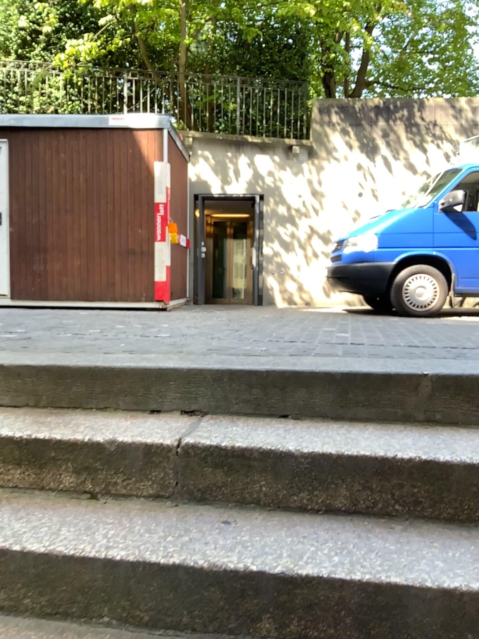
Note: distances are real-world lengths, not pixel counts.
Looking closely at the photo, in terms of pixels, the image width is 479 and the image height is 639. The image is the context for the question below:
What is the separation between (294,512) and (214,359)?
2.26ft

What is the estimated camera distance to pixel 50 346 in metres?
2.29

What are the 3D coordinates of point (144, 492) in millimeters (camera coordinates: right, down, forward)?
(-268, 486, 1500)

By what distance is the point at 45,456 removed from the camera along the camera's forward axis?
154 cm

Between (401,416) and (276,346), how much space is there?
0.73 m

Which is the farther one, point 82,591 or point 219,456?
point 219,456

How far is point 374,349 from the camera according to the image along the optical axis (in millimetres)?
2100

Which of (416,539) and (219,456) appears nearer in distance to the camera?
(416,539)

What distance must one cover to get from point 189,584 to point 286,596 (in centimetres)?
21

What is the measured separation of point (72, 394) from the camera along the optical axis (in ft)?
6.01

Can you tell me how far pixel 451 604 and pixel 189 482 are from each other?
702 mm

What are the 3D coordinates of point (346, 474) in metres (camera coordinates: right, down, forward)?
(0.28, 0.41, 1.39)

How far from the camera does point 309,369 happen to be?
1.72 meters

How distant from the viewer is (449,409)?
5.30 feet

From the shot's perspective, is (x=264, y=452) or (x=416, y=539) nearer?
(x=416, y=539)

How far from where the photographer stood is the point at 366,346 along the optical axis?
2.16 meters

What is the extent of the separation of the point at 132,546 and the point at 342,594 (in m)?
0.48

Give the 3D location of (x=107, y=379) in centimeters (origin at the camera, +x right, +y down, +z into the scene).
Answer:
(-45, 21, 183)

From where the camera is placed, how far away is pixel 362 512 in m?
1.39

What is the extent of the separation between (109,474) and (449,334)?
1629 millimetres

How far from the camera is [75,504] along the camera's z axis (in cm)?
146
